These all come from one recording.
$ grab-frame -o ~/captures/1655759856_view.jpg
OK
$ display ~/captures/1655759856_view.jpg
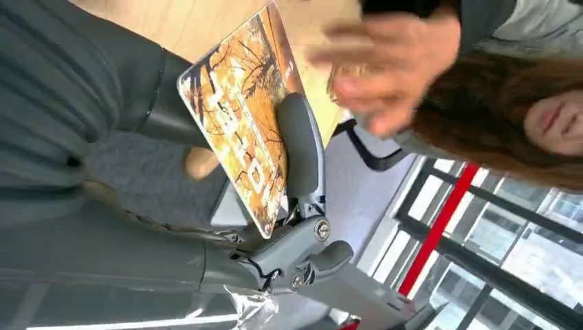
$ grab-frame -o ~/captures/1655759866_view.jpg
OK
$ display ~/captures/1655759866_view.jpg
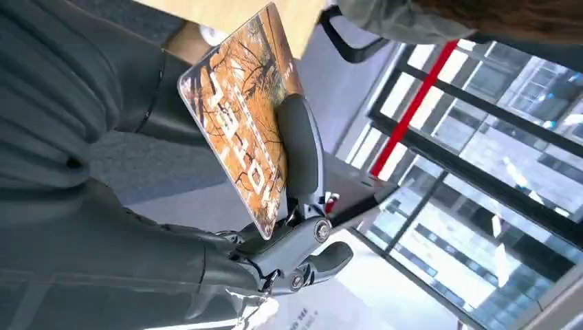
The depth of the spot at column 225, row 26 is 46.1 centimetres.
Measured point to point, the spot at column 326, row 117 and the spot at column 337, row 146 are 57.0 centimetres apart.
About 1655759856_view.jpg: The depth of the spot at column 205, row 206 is 141.8 centimetres.
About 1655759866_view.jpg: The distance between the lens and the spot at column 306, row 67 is 190.0 centimetres.
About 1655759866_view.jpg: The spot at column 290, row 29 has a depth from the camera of 57.0 centimetres.
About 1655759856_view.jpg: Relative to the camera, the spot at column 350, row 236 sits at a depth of 249.2 centimetres.
